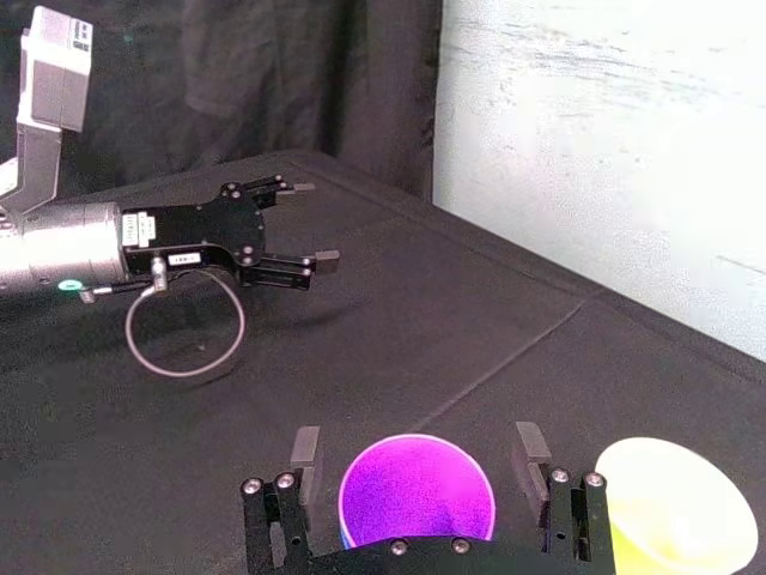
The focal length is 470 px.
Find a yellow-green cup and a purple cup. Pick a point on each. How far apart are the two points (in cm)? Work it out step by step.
Yellow-green cup: pixel (676, 509), depth ≈ 23.3 cm
Purple cup: pixel (418, 491), depth ≈ 23.4 cm
Gap in the image plane ≈ 12.9 cm
Depth gap = 23.4 − 23.3 = 0.1 cm
Straight-line distance = √(gap in the image plane² + depth gap²) = √(12.9² + 0.1²) = 12.9 cm
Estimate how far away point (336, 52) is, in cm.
78.1
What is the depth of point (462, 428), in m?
0.34
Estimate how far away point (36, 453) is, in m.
0.32
